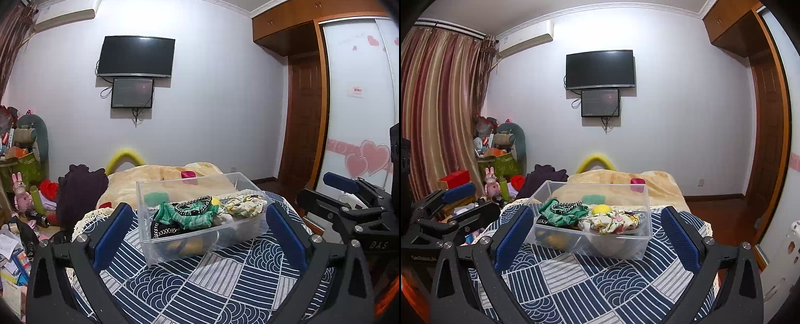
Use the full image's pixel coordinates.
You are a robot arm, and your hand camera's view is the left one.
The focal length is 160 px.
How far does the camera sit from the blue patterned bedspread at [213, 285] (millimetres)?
199mm
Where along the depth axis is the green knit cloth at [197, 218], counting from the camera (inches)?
9.4in
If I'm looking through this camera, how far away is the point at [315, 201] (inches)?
4.2in
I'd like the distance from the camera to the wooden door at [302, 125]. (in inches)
71.9in
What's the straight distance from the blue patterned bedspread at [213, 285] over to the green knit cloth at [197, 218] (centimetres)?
11.7cm
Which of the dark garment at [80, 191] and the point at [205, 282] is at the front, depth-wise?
the point at [205, 282]
